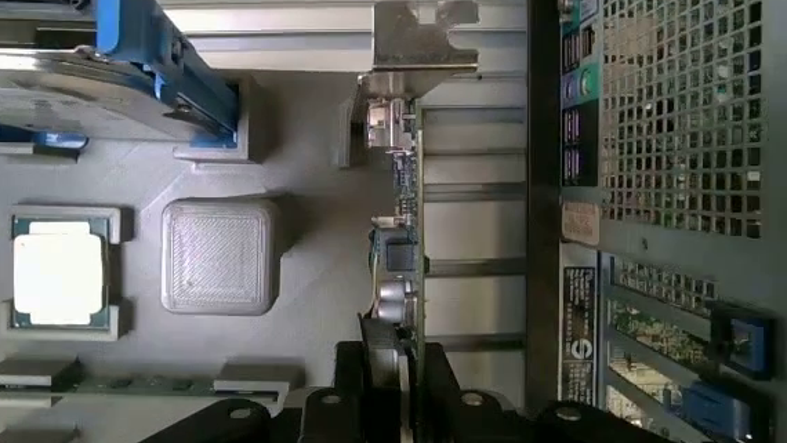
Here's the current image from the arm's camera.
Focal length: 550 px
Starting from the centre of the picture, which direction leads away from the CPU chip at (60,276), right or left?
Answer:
Right
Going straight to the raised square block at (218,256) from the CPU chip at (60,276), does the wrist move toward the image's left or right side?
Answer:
Right
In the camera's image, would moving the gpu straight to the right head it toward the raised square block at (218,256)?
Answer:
No
